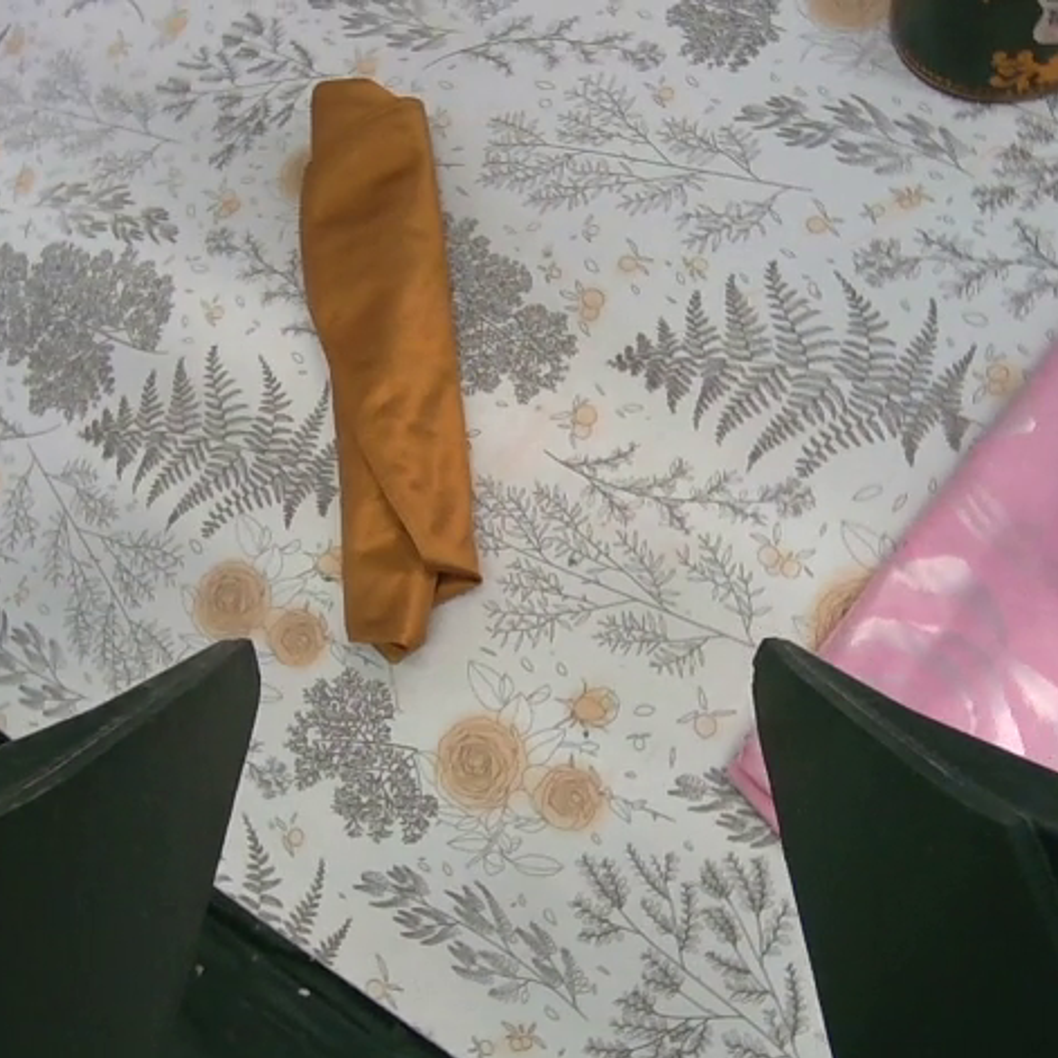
width of the napkin at (371, 234) in scene: 5.9 cm
depth at the napkin at (371, 234): 42.7 cm
